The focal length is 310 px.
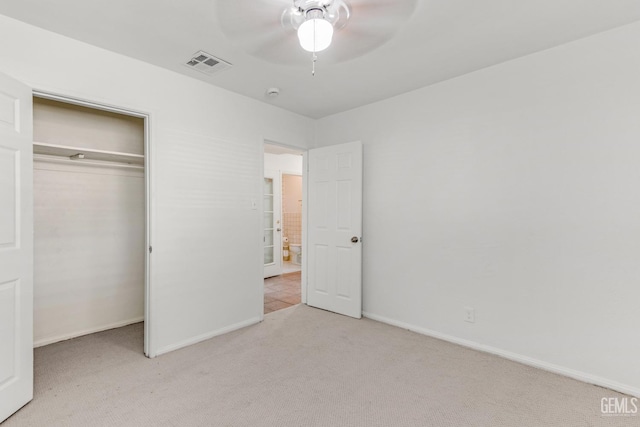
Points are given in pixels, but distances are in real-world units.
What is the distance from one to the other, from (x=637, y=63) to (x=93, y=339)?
495 centimetres

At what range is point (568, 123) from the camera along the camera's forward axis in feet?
7.76

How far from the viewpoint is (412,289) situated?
326 centimetres

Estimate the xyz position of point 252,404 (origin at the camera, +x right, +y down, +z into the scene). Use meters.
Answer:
(-0.43, 1.23, 2.00)

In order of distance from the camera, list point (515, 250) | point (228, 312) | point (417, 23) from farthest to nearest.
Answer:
point (228, 312) → point (515, 250) → point (417, 23)

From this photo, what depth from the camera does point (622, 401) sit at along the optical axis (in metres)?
2.05

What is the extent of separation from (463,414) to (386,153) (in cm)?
247

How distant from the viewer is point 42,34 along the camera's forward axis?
2139mm

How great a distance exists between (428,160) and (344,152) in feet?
3.32

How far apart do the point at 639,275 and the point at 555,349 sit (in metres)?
0.78

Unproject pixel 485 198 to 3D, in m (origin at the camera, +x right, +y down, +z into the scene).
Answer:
(1.46, -0.13, 2.76)

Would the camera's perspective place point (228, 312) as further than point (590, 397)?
Yes

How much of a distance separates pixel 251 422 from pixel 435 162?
2.63 m

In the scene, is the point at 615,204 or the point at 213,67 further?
the point at 213,67

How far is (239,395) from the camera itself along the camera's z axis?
2.10m

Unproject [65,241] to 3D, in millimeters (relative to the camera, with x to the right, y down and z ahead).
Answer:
(-2458, 270, 3014)

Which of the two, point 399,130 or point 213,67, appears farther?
point 399,130

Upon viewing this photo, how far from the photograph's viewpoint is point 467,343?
2863 millimetres

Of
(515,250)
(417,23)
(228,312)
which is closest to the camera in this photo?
(417,23)

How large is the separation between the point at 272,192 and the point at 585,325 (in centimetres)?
486

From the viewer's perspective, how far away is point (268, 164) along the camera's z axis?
5898mm

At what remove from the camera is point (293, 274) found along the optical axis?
6.26 m

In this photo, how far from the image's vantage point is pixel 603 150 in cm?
223
